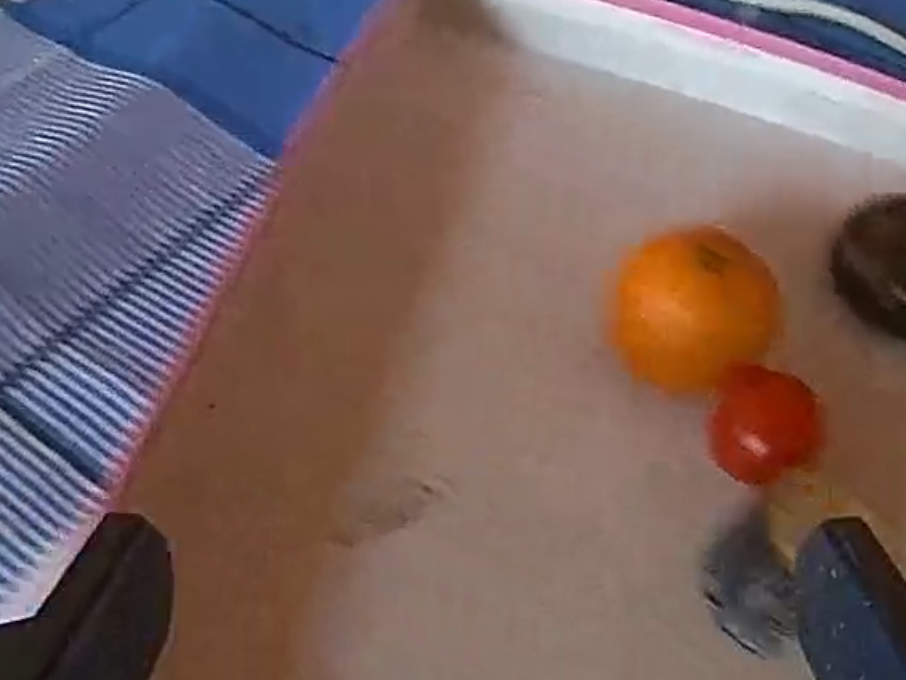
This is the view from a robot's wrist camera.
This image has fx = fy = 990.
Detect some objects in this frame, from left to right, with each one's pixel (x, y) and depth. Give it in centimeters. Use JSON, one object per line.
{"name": "orange fruit", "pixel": [690, 307], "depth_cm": 21.0}
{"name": "red tomato", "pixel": [764, 424], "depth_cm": 20.2}

